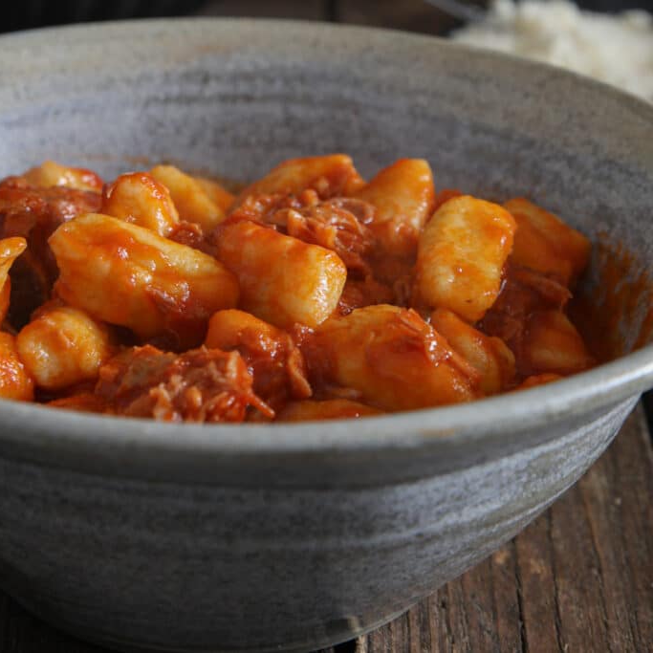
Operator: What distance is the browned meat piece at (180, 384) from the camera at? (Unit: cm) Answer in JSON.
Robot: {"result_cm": 31.1}
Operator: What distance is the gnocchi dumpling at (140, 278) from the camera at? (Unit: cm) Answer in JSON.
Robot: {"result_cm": 33.3}
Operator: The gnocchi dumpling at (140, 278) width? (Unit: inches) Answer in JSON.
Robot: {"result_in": 0.8}
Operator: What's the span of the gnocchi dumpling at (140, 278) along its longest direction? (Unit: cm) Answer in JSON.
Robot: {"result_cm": 3.8}
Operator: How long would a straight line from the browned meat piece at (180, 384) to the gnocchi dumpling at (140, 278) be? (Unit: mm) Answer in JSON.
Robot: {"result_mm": 30}
